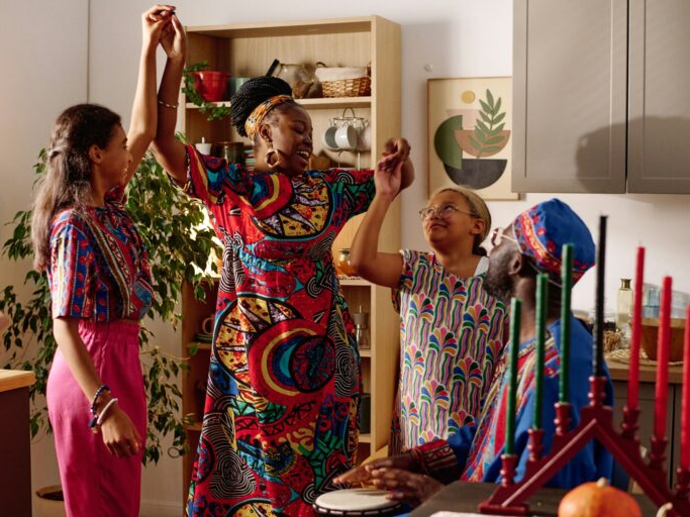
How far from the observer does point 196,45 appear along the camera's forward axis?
4.13 meters

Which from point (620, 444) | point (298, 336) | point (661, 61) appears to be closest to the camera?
point (620, 444)

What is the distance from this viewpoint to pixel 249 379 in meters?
2.36

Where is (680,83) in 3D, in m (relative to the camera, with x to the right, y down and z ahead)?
(1.15, -0.60, 3.31)

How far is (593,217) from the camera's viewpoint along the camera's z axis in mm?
3803

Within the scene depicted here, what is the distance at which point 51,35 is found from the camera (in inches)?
168

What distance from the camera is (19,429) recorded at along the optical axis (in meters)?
2.72

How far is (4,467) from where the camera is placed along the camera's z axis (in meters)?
2.67

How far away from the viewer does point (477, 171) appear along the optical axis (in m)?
3.97

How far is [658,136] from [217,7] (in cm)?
205

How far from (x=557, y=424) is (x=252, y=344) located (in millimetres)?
1184

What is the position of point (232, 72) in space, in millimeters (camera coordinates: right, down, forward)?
(-499, -830, 4328)

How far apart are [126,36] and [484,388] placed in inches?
109

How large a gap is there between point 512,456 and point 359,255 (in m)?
1.30

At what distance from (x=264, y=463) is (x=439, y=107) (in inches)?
81.3

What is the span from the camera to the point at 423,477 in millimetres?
1814

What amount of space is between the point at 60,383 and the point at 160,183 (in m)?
1.65

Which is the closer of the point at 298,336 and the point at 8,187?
the point at 298,336

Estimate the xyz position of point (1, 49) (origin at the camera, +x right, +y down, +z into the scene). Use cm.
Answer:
(-139, -84, 394)

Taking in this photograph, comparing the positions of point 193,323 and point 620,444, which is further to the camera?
point 193,323

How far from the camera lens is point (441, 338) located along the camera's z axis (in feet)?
8.04

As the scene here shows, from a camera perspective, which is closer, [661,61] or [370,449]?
[661,61]

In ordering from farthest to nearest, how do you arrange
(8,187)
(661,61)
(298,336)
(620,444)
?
(8,187)
(661,61)
(298,336)
(620,444)
